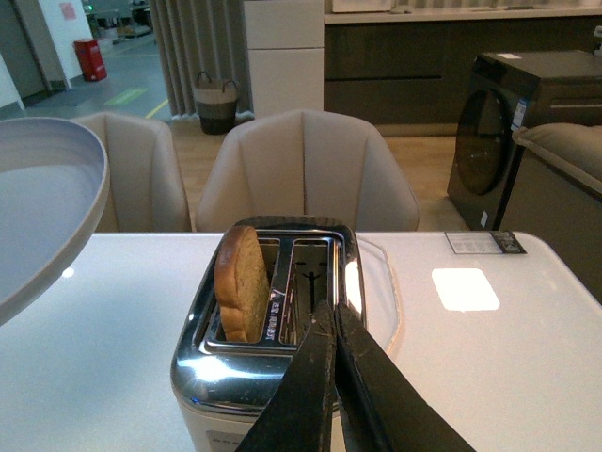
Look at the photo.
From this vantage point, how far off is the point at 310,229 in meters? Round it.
0.42

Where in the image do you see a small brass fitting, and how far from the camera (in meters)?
no small brass fitting in this image

